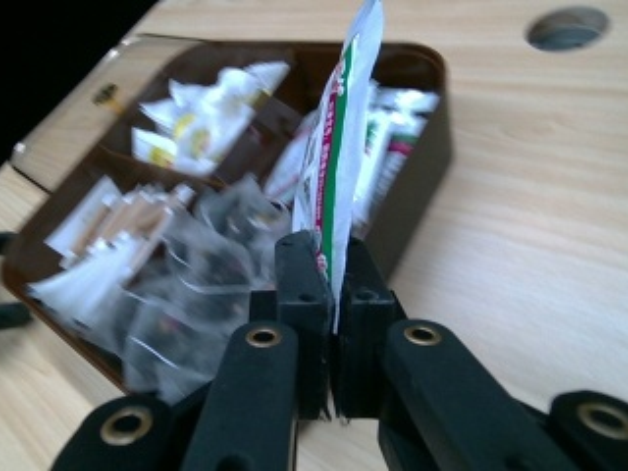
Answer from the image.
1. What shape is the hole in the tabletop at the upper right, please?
Round
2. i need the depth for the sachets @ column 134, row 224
11.1 inches
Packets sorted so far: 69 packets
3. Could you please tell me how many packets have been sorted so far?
So far, 69 packets have been sorted.
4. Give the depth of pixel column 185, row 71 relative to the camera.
14.9 inches
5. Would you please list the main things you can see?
Gripper, compartment tray, assorted packets, wooden table
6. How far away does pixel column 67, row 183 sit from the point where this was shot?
12.4 inches
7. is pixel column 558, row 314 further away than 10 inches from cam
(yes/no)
No
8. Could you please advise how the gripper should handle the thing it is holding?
Hold it gently but securely, so that the thin packet doesn't tear or slip.
